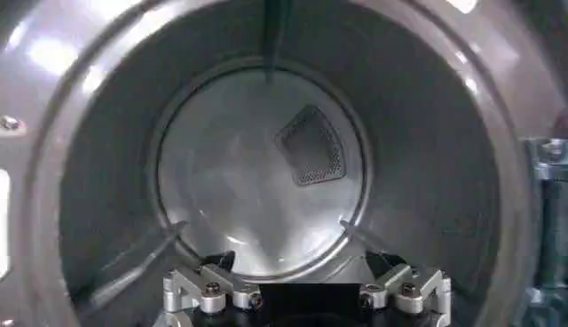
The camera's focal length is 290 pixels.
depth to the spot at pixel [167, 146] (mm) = 769
